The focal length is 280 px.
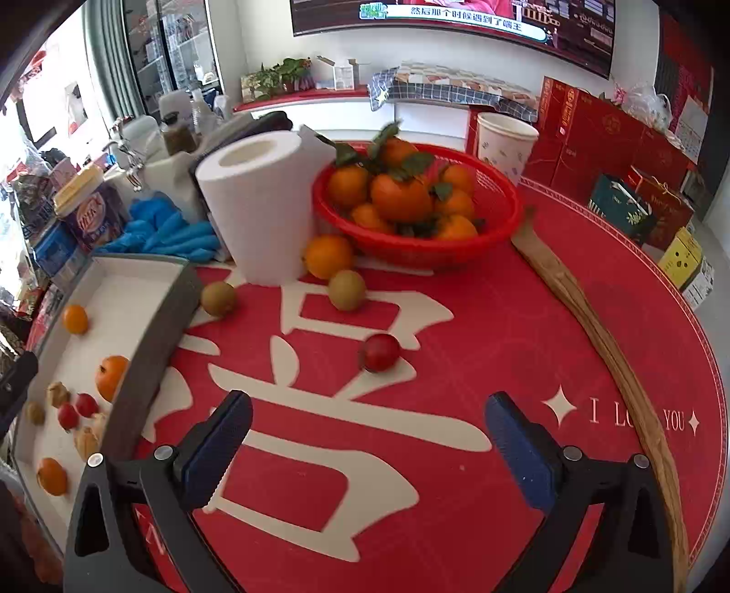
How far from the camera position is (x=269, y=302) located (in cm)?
20.4

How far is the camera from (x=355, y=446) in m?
0.142

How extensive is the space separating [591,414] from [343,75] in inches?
69.35

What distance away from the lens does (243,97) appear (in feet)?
4.441

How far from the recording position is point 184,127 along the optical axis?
6.86 inches

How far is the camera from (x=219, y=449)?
0.074 meters

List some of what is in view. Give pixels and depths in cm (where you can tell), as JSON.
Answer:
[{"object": "red plastic mesh basket", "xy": [502, 228]}, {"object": "upright white paper-towel roll", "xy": [256, 201], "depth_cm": 15.4}, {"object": "lone red cherry tomato", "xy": [380, 351], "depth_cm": 15.5}]

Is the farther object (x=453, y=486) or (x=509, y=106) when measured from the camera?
(x=509, y=106)

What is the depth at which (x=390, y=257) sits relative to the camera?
0.653 ft

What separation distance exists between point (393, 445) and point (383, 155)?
0.196 meters

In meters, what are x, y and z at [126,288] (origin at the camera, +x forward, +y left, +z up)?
(0.219, 0.259, 0.026)

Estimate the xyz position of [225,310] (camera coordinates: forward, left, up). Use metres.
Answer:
(0.190, 0.105, 0.001)

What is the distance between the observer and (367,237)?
165mm

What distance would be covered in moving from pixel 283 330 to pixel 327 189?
0.115m

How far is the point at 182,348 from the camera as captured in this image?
182mm

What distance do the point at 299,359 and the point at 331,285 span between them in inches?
2.07

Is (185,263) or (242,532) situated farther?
(185,263)

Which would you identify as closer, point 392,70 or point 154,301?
point 154,301
